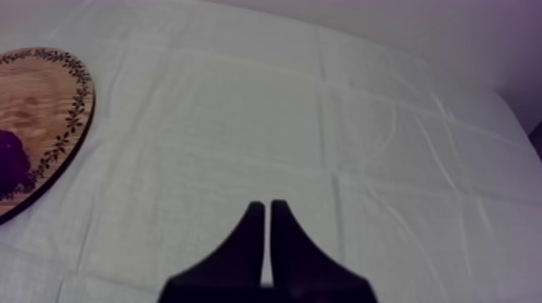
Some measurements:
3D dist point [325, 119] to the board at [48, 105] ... 372 millimetres
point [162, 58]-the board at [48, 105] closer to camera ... The board at [48, 105]
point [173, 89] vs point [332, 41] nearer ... Point [173, 89]
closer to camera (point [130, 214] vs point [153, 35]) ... Point [130, 214]
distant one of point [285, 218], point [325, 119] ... Point [325, 119]
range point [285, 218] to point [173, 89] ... 344 millimetres
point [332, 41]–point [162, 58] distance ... 323 millimetres
